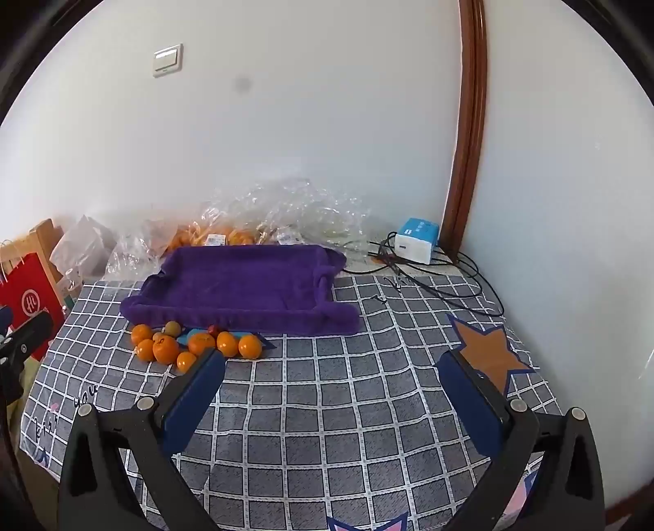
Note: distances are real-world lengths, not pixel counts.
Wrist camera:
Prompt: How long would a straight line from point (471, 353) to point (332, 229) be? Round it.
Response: About 41 centimetres.

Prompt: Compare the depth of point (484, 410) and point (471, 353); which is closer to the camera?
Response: Point (484, 410).

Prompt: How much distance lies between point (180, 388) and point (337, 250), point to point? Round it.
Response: About 47 centimetres.

